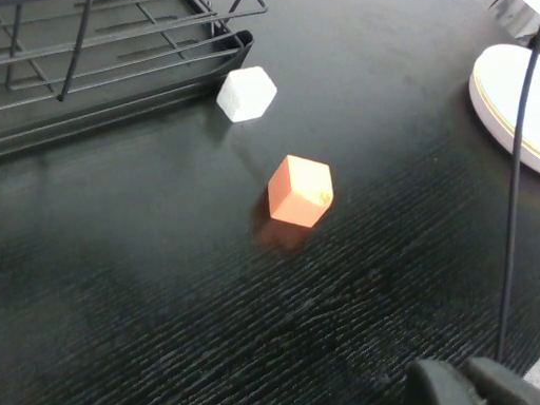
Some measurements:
[INFO] required jaw opening for the white block at column 247, row 94: 4.8 centimetres
[INFO] depth at the white block at column 247, row 94: 53.5 centimetres
